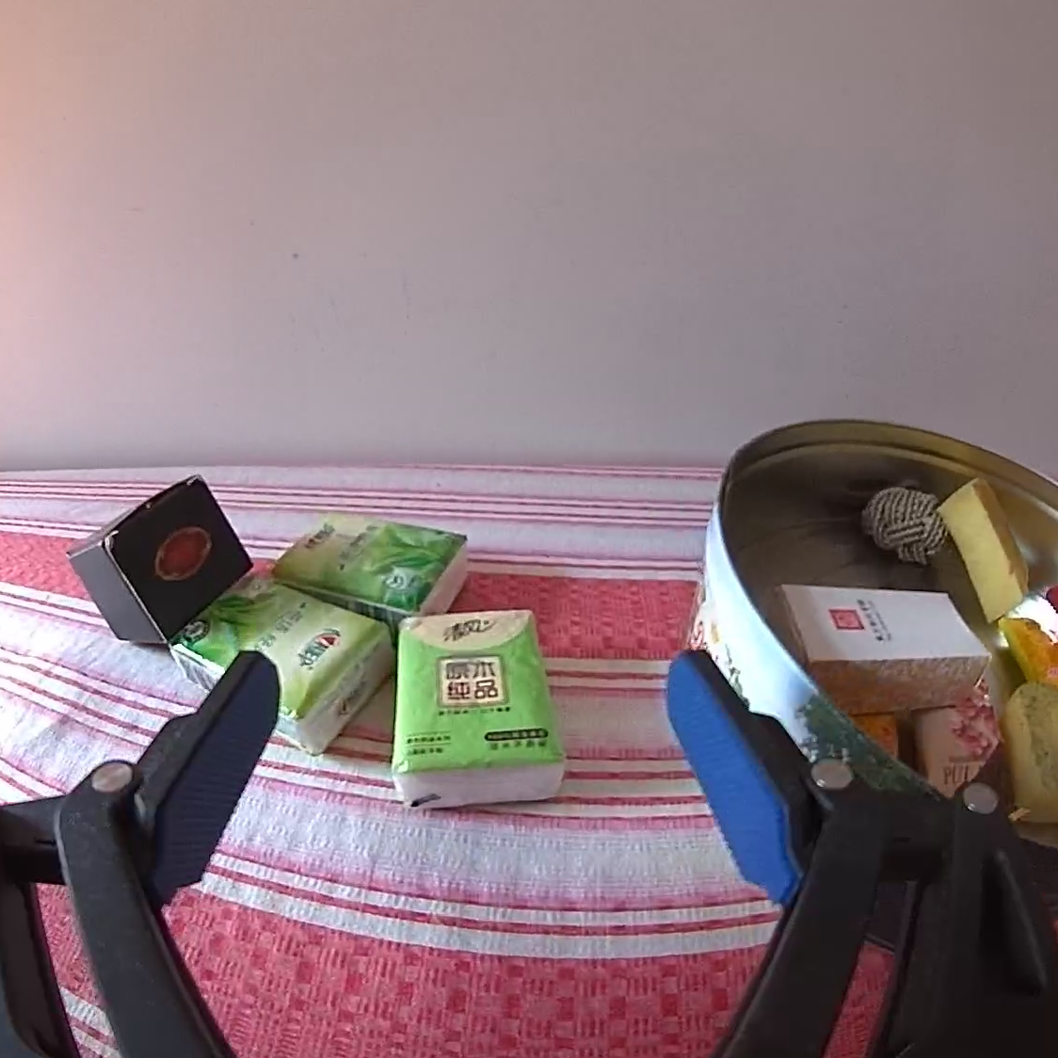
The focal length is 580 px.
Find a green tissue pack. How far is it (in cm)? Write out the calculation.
Position in the image: (474, 713)
Edges: (395, 715), (552, 702)
Size in pixels = sqrt((552 - 395)^2 + (715 - 702)^2) = 158 px
Physical size: about 4.7 cm
Distance from the camera = focal length * physical size / size in pixels = 580 * 4.7 / 158 = 17.3 cm
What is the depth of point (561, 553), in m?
0.277
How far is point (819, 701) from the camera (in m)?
0.107
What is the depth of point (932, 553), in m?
0.225
